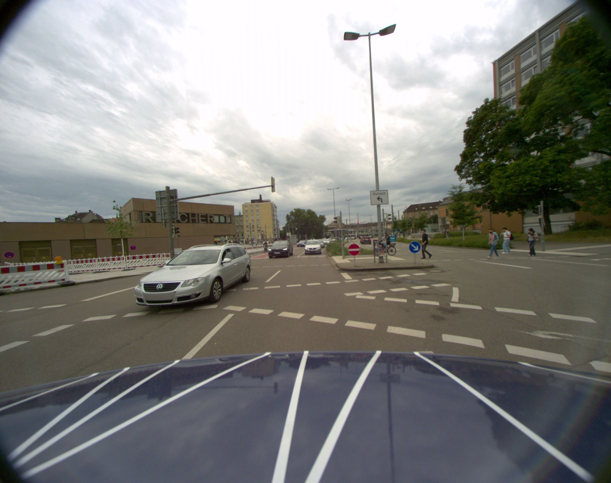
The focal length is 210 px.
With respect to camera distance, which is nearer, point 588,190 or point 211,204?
point 588,190

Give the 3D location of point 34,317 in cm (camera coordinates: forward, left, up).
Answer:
(543, 689, -185)

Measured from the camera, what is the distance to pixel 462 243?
77.2 feet

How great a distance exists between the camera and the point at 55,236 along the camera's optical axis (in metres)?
20.5

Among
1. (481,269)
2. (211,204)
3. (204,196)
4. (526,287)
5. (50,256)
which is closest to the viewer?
(526,287)

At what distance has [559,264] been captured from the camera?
34.6 feet

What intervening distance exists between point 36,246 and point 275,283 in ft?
86.4

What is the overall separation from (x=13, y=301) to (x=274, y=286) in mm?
9539

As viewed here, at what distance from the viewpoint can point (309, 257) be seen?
20.0 metres

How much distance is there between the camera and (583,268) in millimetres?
9207

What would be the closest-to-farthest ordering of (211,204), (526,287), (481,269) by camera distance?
(526,287) → (481,269) → (211,204)

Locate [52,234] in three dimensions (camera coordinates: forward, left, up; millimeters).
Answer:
(20351, 24108, 891)

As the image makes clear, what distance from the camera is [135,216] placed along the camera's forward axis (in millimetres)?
24991

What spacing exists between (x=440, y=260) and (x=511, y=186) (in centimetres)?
1353

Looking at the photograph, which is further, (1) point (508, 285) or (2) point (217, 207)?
(2) point (217, 207)

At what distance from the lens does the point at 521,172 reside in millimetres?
19191

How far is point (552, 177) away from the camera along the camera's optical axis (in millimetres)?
18222

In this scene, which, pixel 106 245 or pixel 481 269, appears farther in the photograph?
pixel 106 245

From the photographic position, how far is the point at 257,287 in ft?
26.1

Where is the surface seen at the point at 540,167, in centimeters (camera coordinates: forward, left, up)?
(1861, -2028, 658)

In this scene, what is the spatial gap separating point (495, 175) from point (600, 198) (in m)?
7.21

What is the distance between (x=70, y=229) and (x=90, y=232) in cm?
141

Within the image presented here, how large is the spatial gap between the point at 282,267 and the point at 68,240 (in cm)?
2328
